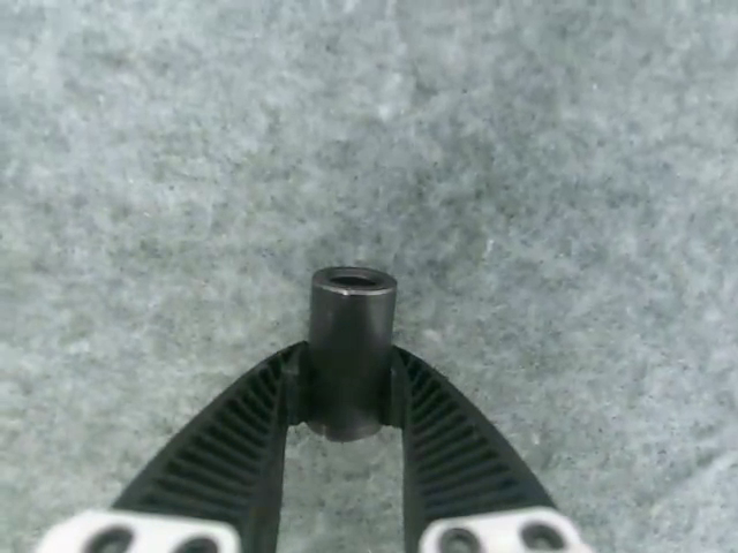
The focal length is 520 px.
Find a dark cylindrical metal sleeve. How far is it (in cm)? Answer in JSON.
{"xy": [352, 300], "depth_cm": 10.9}
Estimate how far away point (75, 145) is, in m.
0.124
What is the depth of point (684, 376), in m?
0.140
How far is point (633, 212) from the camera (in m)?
0.133
